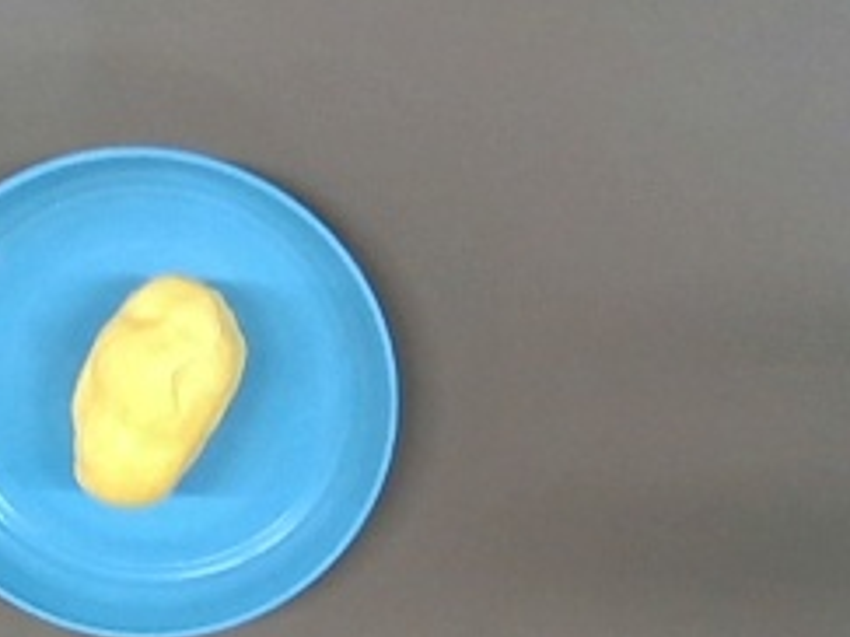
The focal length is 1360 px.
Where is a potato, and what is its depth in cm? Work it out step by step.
Position in the image: (155, 397)
Opposite edges: (98, 501), (206, 285)
Size in the image = √((206 − 98)² + (501 − 285)²) = 241 px
Real size ≈ 8.9 cm
Depth = focal length × real size ÷ size in the image = 1360 × 8.9 ÷ 241 = 50.2 cm
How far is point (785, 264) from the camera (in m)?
0.546
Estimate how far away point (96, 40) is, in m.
0.523
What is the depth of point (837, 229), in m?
0.543
